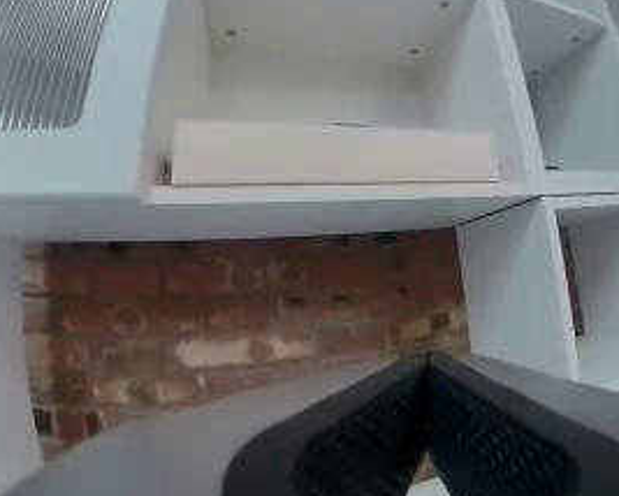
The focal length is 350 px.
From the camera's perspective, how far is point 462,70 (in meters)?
0.44

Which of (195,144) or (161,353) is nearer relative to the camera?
(195,144)

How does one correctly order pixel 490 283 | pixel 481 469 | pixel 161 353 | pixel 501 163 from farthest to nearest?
pixel 161 353
pixel 490 283
pixel 501 163
pixel 481 469

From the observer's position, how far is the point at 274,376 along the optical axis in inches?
23.43

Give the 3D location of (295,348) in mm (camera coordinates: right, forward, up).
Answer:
(-26, 601, -167)

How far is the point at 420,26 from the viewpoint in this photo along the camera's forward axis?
0.47 meters

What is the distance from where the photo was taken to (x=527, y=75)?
577 millimetres

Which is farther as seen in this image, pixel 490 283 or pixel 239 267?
pixel 239 267

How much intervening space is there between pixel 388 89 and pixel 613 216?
0.48 metres

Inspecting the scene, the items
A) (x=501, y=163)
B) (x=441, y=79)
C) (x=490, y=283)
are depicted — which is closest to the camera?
(x=501, y=163)

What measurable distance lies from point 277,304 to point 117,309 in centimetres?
25.9

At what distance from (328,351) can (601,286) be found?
0.51 metres

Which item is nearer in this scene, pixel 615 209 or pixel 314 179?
pixel 314 179

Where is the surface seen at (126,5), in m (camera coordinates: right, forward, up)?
(-0.194, 0.292, 0.219)

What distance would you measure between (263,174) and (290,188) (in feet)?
0.09

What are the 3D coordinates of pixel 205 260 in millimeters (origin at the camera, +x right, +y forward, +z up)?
(-170, 598, -23)

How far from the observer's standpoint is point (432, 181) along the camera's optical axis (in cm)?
32.2

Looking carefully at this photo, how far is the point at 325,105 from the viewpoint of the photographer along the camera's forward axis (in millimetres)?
572

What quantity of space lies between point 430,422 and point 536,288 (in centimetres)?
34.1

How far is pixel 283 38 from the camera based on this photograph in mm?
520

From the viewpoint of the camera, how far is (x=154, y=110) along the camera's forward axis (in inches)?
12.10

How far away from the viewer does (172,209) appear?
325 mm

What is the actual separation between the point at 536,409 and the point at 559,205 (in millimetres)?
365
